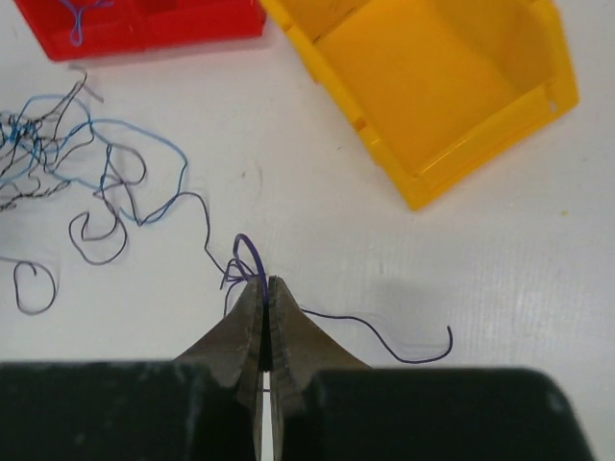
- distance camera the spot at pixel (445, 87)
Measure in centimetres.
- Around 32.0 centimetres.
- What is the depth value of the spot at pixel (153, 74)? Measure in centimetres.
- The camera is 39.7 centimetres from the spot at pixel (153, 74).
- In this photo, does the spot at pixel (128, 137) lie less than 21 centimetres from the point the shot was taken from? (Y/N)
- N
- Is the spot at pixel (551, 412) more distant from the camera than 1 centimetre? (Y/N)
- Y
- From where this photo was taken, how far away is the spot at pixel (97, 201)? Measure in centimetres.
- Depth: 40.1 centimetres.
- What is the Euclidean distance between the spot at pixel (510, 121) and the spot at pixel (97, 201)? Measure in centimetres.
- Looks like 36.6 centimetres.
